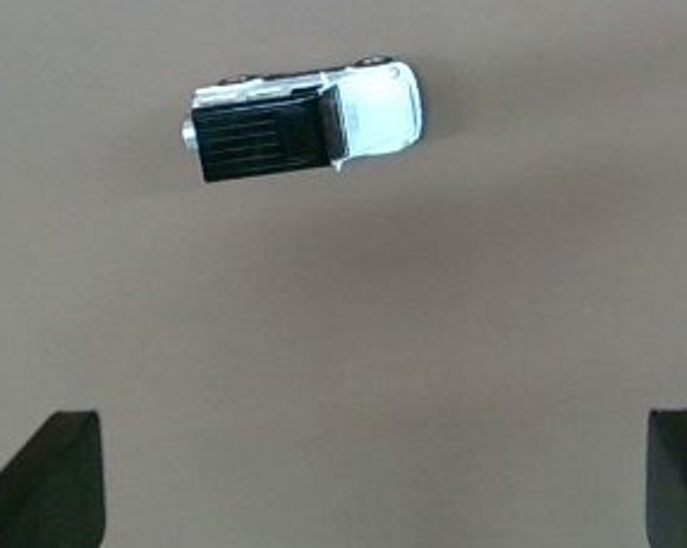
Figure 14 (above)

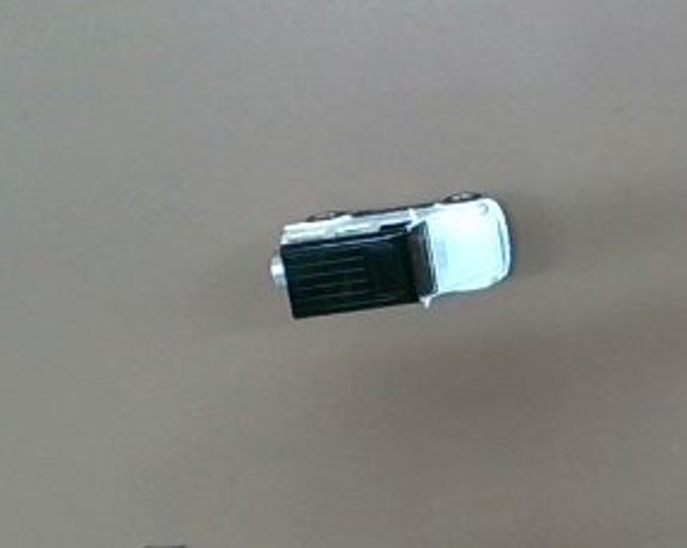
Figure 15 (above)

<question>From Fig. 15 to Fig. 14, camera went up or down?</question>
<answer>down</answer>
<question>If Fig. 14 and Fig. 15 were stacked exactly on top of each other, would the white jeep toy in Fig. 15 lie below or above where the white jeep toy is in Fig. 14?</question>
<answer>below</answer>
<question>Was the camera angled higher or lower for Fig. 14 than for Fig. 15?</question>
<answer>lower</answer>
